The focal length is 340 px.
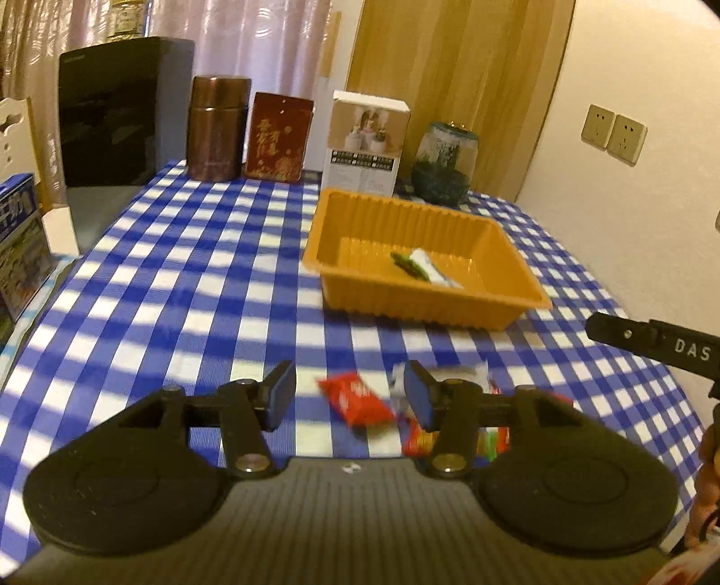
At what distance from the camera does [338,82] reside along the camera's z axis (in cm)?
66.9

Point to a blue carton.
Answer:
(20, 238)

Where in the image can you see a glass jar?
(445, 162)

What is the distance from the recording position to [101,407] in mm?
197

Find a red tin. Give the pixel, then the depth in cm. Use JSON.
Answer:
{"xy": [276, 137], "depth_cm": 54.8}

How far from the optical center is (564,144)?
0.627 m

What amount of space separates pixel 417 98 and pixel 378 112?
0.188 metres

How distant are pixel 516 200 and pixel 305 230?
2.091 feet

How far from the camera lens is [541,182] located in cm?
72.1

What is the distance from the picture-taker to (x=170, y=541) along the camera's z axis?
0.035 metres

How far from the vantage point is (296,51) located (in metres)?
1.157

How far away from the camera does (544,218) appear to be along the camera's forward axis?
0.715 metres

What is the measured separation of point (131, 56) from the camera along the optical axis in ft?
1.651

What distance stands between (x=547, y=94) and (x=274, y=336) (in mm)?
837

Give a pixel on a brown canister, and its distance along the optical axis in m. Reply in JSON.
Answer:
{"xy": [218, 128], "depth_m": 0.504}

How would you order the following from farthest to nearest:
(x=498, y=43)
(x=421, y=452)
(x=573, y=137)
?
(x=573, y=137)
(x=498, y=43)
(x=421, y=452)

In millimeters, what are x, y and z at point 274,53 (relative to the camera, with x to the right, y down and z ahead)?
(-323, -980, 1154)

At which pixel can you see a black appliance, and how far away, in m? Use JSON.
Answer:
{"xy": [112, 112], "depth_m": 0.575}

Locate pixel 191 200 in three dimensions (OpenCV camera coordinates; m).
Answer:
(-0.258, -0.136, 0.488)

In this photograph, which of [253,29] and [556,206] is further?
[253,29]

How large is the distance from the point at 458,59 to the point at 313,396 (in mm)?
706

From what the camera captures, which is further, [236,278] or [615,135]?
[615,135]

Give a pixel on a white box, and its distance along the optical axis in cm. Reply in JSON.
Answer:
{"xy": [367, 144], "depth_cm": 54.3}
